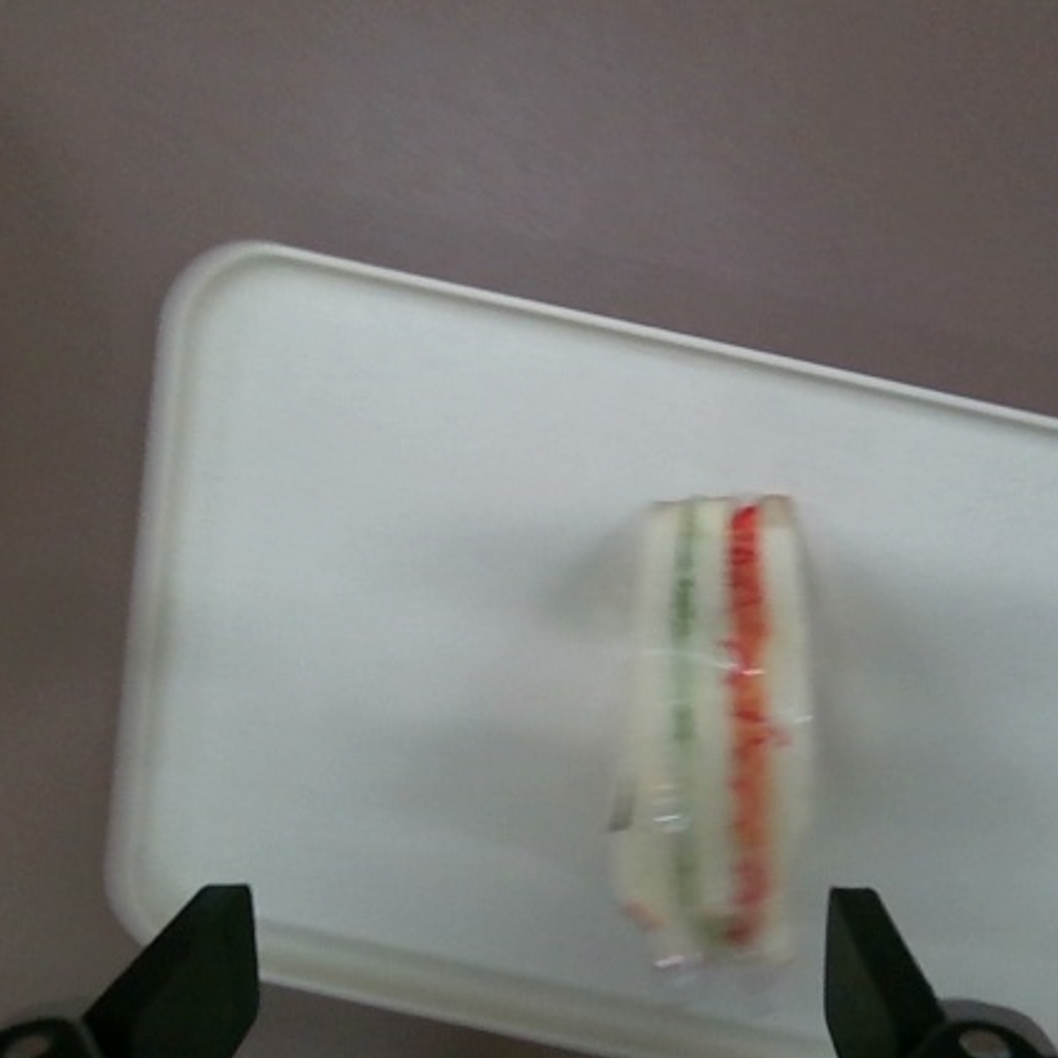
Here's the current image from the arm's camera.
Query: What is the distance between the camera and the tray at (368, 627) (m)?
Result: 0.345 m
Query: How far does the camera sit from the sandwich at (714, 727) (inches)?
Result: 11.3 in
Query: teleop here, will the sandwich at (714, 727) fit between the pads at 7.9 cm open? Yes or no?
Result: Yes
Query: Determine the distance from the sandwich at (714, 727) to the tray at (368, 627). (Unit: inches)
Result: 5.3 in
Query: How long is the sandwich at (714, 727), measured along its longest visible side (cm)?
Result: 14.5 cm
